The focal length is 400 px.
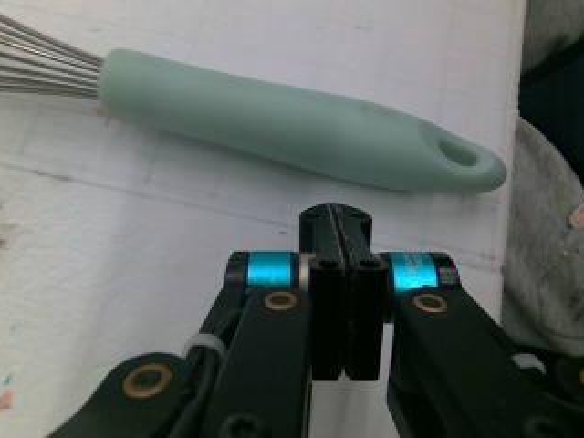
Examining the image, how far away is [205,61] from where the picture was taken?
149 mm

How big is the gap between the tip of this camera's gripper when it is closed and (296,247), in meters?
0.018

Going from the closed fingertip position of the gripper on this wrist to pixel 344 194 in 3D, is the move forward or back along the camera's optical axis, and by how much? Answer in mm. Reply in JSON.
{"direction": "forward", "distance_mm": 21}

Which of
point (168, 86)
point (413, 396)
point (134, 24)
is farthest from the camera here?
point (134, 24)

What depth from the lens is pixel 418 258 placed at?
80 millimetres

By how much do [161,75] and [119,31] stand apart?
53mm

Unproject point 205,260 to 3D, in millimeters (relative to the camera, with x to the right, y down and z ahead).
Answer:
(-28, 13, 129)

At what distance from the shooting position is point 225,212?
13.3 cm

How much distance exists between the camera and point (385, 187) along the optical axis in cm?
12.9

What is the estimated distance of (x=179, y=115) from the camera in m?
0.122

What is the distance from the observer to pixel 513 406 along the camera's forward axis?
48 mm

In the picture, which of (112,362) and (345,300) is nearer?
(345,300)

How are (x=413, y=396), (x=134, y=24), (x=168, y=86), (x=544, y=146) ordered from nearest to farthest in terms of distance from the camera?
(x=413, y=396) → (x=168, y=86) → (x=134, y=24) → (x=544, y=146)

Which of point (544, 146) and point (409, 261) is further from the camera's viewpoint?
point (544, 146)

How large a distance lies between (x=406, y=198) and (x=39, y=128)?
0.433ft

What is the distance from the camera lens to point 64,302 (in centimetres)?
12.5

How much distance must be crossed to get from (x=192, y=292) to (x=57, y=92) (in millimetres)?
91

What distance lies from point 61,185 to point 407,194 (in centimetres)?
11.9

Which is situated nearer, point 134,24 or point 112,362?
point 112,362

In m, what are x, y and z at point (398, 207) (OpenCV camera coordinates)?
(0.036, -0.004, 0.134)

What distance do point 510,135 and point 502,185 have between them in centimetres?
1.9

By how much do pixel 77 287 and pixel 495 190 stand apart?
142mm

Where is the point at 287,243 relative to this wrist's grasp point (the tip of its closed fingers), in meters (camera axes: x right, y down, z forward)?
(-0.012, 0.001, 0.017)

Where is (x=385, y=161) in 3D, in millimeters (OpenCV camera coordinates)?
(28, -17, 120)

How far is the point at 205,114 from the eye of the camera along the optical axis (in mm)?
121

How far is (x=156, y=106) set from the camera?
12.0cm

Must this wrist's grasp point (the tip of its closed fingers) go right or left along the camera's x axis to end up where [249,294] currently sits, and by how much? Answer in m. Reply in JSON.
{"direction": "left", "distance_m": 0.018}
